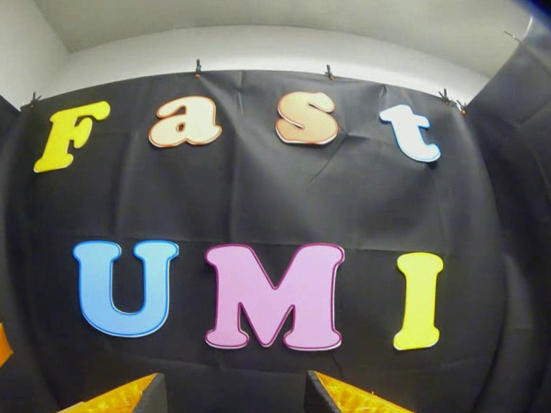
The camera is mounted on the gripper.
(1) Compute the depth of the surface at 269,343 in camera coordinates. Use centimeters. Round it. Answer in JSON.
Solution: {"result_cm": 68}
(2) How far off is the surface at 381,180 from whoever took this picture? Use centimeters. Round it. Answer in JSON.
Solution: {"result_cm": 89}
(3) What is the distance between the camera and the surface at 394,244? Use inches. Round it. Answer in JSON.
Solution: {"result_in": 32}
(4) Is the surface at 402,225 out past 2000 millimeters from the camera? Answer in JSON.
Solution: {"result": false}
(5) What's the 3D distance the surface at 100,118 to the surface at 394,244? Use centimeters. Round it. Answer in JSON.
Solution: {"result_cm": 112}
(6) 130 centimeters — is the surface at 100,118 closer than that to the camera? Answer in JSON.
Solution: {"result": true}
